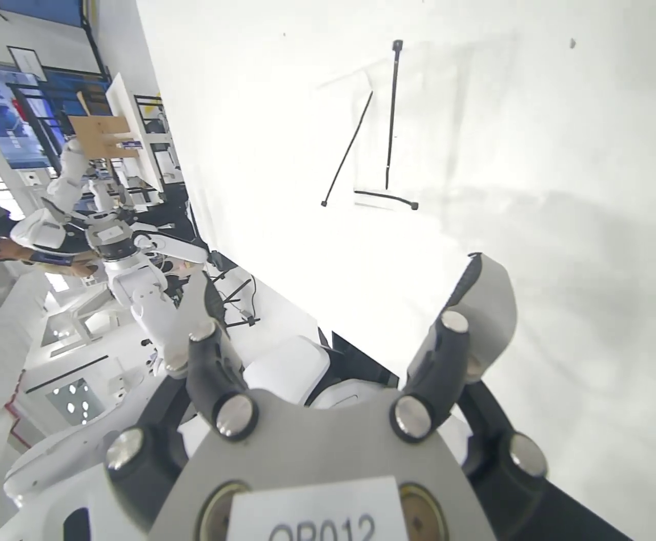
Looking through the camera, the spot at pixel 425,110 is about 16.6 cm away.
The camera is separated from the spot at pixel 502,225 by 15.1 cm.
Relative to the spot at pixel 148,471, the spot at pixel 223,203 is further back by 47.8 cm.
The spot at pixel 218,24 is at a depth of 31.1 cm.
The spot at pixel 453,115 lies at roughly 15.4 cm from the camera.
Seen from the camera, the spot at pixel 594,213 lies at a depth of 12.0 cm.
